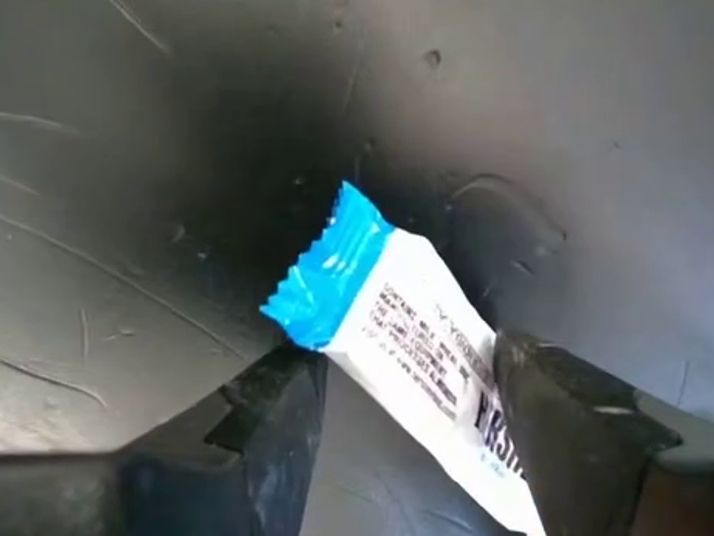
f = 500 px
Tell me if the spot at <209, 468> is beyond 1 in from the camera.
Yes
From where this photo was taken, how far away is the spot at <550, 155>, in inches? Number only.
3.6
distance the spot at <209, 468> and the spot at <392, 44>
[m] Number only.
0.068
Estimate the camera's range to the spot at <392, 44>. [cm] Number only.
8.1
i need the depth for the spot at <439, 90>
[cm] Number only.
8.5
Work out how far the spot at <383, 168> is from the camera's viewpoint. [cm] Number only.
8.9
